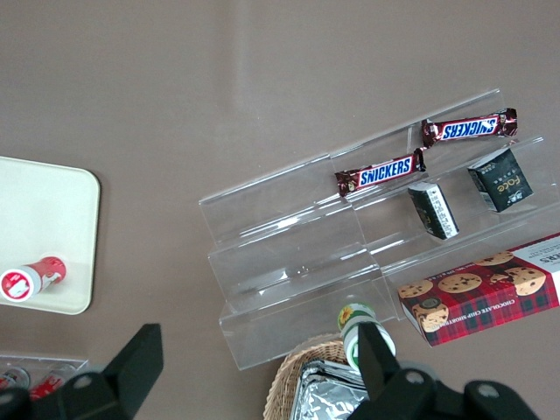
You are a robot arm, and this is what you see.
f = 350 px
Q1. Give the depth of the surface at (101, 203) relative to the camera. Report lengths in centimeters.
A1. 59.1 cm

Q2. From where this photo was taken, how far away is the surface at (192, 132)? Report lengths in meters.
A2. 0.574 m

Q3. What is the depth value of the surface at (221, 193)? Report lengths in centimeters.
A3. 58.3 cm

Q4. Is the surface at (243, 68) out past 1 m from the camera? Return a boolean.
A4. false

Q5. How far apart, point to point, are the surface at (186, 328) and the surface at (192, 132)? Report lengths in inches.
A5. 13.5 in

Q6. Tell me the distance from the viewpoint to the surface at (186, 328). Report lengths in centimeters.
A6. 61.7 cm

